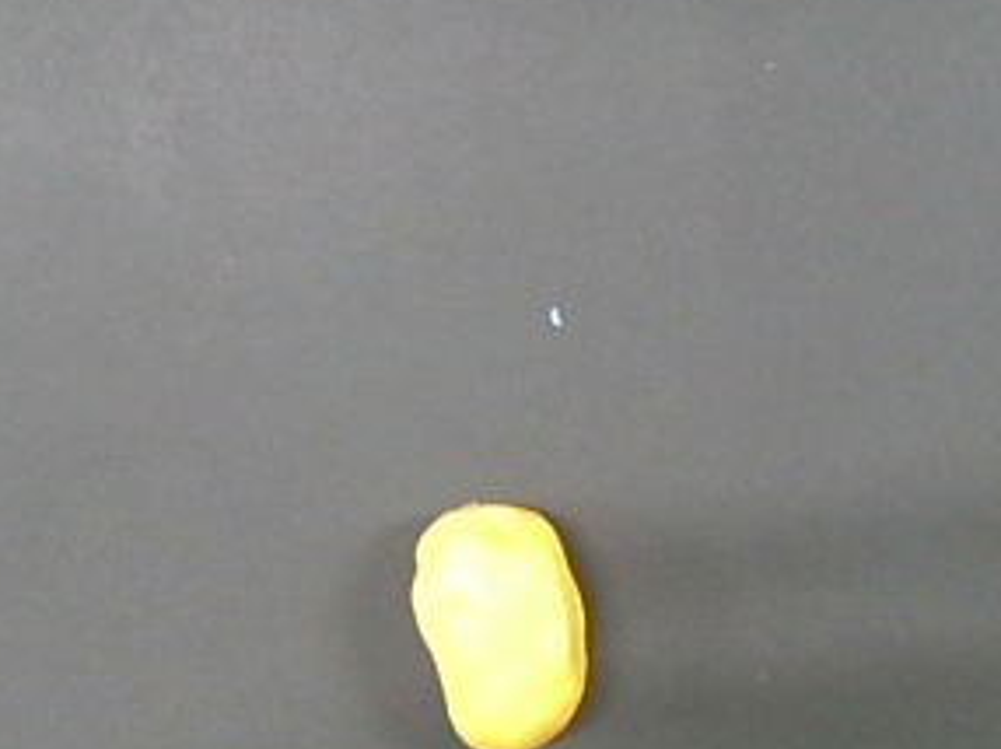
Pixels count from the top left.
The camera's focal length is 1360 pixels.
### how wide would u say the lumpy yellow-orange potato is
6 cm

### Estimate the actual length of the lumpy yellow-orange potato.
9 cm

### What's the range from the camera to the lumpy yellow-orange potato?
49 cm

